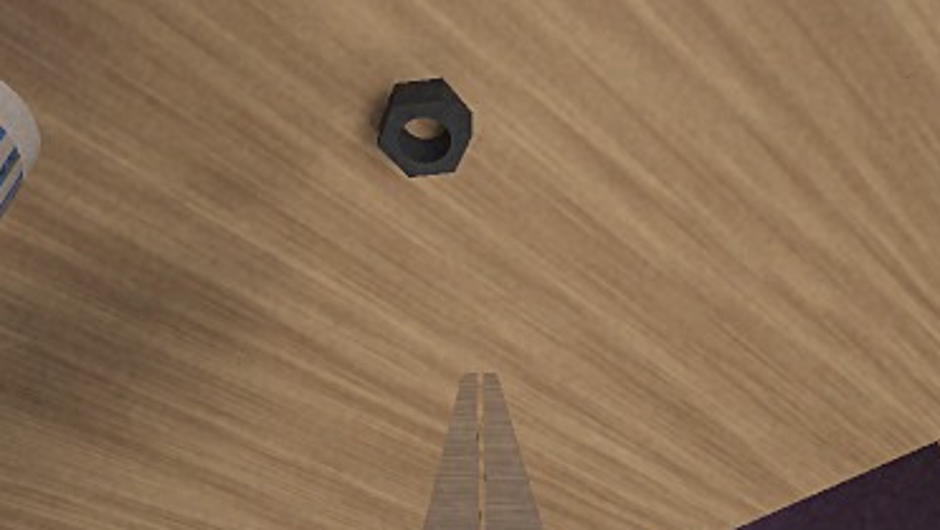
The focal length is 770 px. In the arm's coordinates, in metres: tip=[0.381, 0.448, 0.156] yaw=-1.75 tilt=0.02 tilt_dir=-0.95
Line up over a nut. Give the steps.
Nut: pixel (419, 148)
Going straight down, the gripper lands at: (468, 71)
Offset right in the image ≈ -0.016 m
Offset up in the image ≈ -0.023 m
Image right, in the arm's axes = (cos(yaw), sin(yaw)) = (cos(-1.75), sin(-1.75)) = (-0.178, -0.984)
Image up, in the arm's axes = (-sin(yaw), cos(yaw)) = (0.984, -0.178)
Move = offset right · image right + offset up · image up = -0.016 · (-0.178, -0.984) + (-0.023) · (0.984, -0.178) = (-0.020, 0.020) m
Target = tip + move = (0.381, 0.448) + (-0.020, 0.020) = (0.361, 0.468) m
Distance to move = √((-0.020)² + 0.020²) = 0.028 m
Already lined up (within 0.02 m)? 0.028 ≥ 0.02, so no
